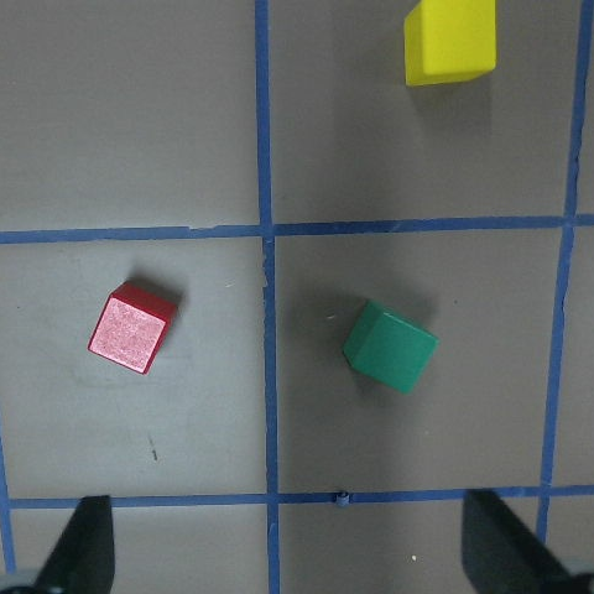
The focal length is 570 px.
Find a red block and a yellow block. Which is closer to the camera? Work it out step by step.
Red block: at (131, 328), depth ≈ 42.7 cm
Yellow block: at (451, 34), depth ≈ 38.7 cm
Comparison: 38.7 < 42.7
Answer: yellow block
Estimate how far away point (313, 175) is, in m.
0.45
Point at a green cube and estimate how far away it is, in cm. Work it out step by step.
Pixel: (387, 347)
Edges: (353, 329), (423, 367)
Apparent size = √((423 - 353)² + (367 - 329)²) = 80 px
Real size ≈ 6.2 cm
Distance from the camera = focal length × real size / apparent size = 570 × 6.2 / 80 = 44.2 cm
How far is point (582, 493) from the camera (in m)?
0.51
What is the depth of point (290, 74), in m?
0.44
